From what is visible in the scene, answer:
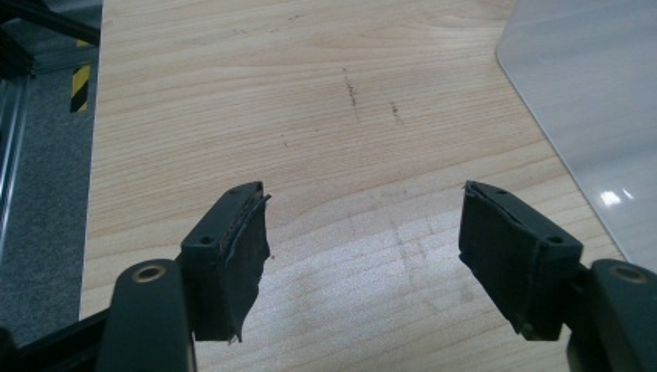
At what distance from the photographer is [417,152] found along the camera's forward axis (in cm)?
17.7

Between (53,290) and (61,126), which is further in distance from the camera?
(61,126)

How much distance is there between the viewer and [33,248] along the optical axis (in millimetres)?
802

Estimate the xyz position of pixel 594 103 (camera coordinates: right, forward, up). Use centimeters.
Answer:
(14.5, 18.3, 4.5)

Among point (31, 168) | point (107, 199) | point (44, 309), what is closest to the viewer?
point (107, 199)

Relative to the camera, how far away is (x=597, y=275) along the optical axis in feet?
0.21

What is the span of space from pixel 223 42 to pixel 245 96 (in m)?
0.05

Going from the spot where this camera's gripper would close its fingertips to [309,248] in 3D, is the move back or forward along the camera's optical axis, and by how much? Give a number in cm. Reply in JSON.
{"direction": "forward", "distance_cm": 4.4}

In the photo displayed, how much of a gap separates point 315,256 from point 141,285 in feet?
0.33

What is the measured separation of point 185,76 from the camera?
20.9cm

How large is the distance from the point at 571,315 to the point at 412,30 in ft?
0.64

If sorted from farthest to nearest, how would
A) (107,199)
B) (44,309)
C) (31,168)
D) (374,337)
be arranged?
(31,168) > (44,309) > (107,199) > (374,337)

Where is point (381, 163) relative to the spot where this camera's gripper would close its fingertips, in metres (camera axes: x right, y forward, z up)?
(0.018, 0.061, 0.019)

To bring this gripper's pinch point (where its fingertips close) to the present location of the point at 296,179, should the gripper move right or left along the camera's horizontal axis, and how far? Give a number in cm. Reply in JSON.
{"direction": "left", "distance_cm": 2.6}

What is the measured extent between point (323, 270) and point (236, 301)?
0.267 ft

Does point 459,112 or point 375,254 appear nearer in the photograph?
point 375,254

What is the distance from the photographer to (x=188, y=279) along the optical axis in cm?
6.8

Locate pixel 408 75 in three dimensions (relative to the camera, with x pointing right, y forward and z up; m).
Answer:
(0.047, 0.200, 0.066)

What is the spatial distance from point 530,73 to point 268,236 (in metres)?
0.17

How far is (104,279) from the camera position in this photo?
6.13 inches

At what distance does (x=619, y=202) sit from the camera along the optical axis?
15.8 centimetres

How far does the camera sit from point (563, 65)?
0.20 meters

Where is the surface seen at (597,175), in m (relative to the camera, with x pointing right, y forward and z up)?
(0.132, 0.165, 0.005)

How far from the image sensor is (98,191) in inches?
6.93

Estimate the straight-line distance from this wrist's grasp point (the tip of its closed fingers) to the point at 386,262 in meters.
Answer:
0.05

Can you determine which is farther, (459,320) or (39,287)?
(39,287)

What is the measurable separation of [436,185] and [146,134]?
162 millimetres
